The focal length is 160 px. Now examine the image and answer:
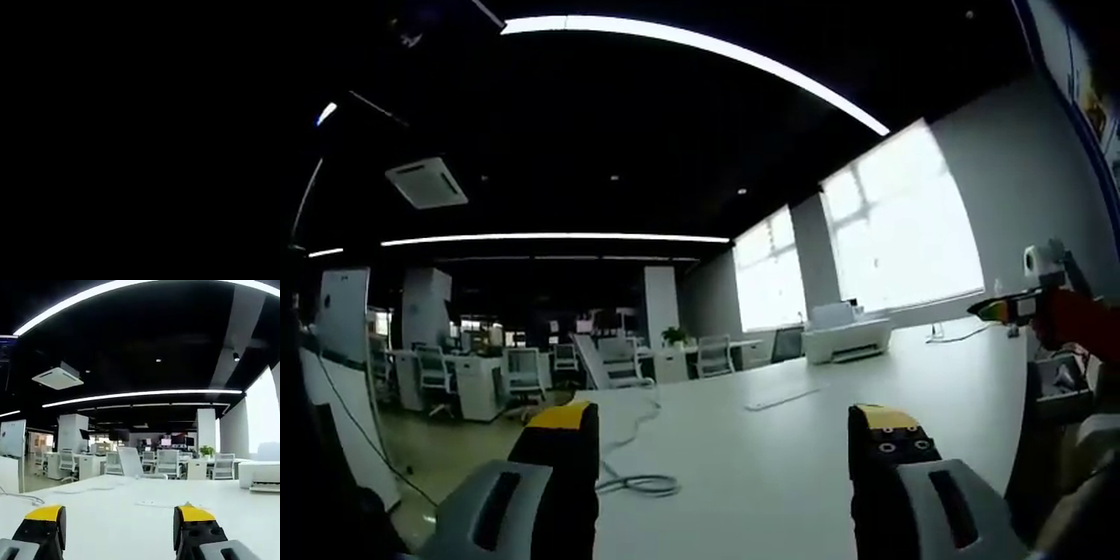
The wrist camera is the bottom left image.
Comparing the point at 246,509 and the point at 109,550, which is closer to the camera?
the point at 109,550

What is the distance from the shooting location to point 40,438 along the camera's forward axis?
171.42 inches

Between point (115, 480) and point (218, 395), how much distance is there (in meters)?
4.82

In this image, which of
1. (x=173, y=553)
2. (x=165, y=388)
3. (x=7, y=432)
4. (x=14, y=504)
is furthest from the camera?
(x=165, y=388)

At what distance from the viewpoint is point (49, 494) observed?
551 mm

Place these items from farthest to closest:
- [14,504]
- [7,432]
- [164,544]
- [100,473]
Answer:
[100,473]
[7,432]
[14,504]
[164,544]

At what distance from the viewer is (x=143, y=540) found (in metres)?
0.29

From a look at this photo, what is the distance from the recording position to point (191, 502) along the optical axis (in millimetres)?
570

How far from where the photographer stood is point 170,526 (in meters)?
0.36

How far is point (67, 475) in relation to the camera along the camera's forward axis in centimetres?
378.4

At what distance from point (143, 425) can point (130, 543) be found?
507.4cm

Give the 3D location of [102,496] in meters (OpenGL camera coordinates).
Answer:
(-0.163, -0.342, -0.634)

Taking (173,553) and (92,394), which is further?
(92,394)

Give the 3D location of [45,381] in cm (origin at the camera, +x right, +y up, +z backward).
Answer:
(-214.2, 96.5, -311.5)

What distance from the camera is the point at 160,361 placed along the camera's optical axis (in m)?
3.19

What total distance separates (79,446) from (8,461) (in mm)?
3220

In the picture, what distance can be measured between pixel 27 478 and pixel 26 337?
348.3 cm

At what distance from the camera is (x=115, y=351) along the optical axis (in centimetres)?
285.2

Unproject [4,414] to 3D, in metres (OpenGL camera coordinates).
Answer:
(-4.451, 0.340, -3.857)

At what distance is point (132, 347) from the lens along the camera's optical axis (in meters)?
2.80

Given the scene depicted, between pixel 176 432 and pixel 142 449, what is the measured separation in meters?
1.38

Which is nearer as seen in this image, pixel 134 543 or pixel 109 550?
pixel 109 550

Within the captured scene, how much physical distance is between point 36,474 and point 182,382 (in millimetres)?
5036
